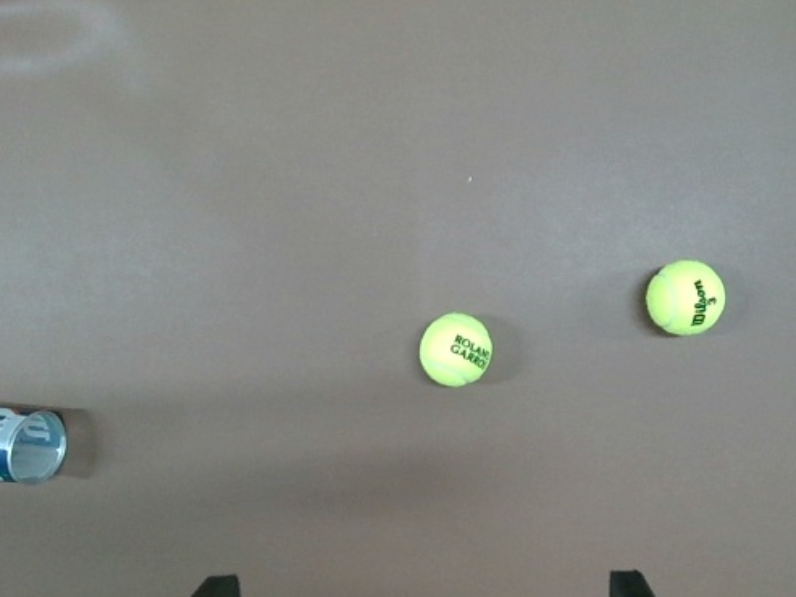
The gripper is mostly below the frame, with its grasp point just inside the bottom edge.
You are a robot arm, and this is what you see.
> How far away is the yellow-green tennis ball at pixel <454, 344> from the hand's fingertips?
about 405 mm
